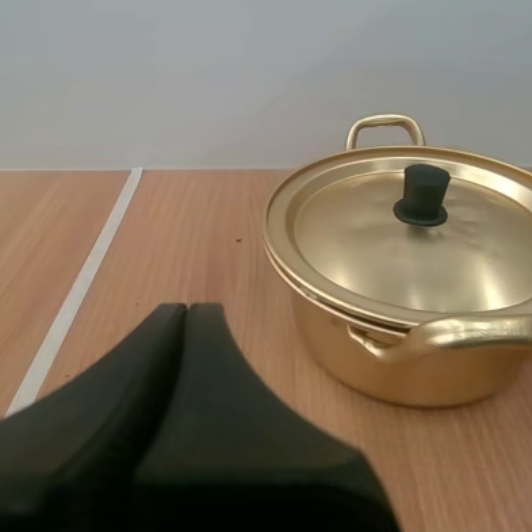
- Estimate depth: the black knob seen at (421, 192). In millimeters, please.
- The distance between the lens and the black knob seen at (421, 192) is 262 millimeters.
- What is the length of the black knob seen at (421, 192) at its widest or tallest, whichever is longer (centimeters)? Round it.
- End to end, the black knob seen at (421, 192) spans about 3 centimeters.
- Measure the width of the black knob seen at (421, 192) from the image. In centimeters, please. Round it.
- Side to side, the width of the black knob seen at (421, 192) is about 2 centimeters.
